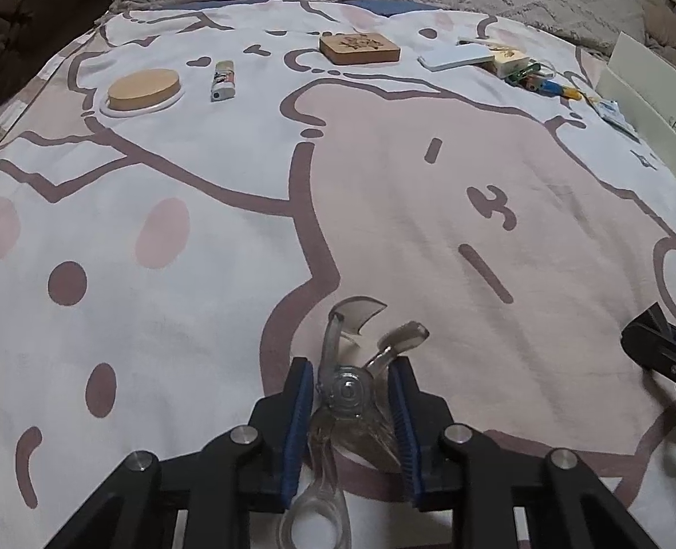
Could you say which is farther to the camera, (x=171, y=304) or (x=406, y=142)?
(x=406, y=142)

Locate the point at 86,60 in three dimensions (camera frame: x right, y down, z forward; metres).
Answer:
(-0.283, -0.239, 0.262)

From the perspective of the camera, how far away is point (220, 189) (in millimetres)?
180

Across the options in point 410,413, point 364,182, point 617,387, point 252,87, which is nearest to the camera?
point 410,413

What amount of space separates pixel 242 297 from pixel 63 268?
0.098 meters

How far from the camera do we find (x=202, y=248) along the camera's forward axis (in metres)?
0.156

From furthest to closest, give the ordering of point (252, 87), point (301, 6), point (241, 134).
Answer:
point (301, 6), point (252, 87), point (241, 134)

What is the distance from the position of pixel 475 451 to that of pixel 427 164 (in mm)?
178

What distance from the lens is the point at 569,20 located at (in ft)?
1.724

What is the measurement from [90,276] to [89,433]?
0.242ft

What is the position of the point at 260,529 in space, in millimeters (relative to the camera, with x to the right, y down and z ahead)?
(-26, 83, 91)

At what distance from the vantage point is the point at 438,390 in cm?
12.5

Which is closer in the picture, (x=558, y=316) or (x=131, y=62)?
(x=558, y=316)

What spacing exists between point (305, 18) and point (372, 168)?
33.1 centimetres

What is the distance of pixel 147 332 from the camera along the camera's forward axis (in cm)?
12.8

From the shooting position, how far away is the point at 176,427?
0.356 ft

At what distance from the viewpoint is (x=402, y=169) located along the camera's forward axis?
0.202 metres

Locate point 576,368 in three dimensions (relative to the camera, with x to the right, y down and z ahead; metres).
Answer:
(0.108, 0.043, 0.129)

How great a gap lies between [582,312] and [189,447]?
0.617 ft

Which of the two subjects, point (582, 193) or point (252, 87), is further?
point (252, 87)

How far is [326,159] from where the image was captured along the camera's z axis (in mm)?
202

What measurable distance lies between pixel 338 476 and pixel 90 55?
46.3 cm

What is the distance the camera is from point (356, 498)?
100mm
